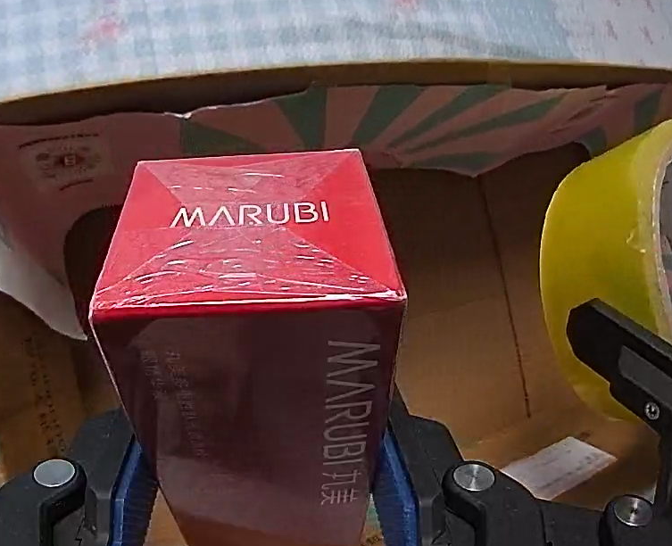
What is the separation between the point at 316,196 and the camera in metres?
0.083

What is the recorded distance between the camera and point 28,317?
0.153m

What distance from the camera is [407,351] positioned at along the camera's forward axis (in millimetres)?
255

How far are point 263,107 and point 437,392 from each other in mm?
161

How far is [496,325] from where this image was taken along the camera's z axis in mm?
275

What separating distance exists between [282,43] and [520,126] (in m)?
0.122

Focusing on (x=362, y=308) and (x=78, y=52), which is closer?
(x=362, y=308)

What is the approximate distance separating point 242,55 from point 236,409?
21.3cm

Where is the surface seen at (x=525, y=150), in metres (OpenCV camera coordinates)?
(0.102, -0.063, 0.276)

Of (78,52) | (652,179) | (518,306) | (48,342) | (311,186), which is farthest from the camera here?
(518,306)

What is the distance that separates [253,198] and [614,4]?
39.5 centimetres

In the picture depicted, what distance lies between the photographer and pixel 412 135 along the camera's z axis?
217 mm

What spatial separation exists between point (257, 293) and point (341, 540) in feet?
0.253

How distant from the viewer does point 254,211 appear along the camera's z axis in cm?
8.0

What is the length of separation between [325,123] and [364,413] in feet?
0.424

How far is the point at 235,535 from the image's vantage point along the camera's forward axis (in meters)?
0.111

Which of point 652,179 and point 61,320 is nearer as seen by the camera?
point 652,179

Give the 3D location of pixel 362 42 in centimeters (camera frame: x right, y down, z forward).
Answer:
(1.6, -12.0, 27.0)

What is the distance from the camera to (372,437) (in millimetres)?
89

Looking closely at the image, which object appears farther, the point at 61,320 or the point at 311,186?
the point at 61,320

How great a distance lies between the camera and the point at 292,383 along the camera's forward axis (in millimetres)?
77

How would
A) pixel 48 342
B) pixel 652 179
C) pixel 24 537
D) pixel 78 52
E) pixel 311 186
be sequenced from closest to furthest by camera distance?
1. pixel 24 537
2. pixel 311 186
3. pixel 652 179
4. pixel 48 342
5. pixel 78 52

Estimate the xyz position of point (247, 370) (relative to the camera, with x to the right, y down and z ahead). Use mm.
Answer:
(-12, 14, 74)
